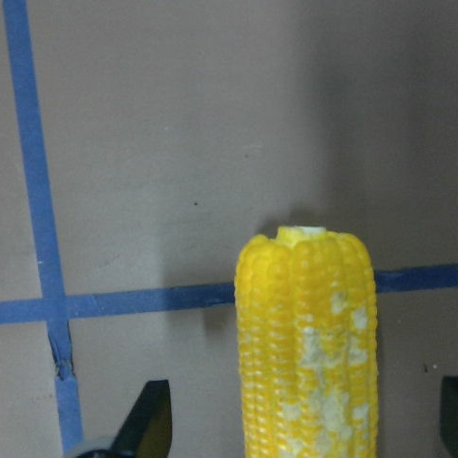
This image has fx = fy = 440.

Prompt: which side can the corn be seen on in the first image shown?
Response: Right

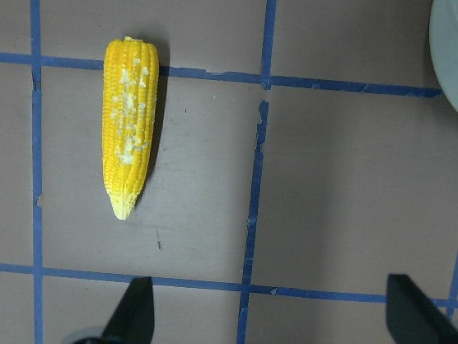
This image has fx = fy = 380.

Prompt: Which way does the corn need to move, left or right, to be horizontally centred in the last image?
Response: Right

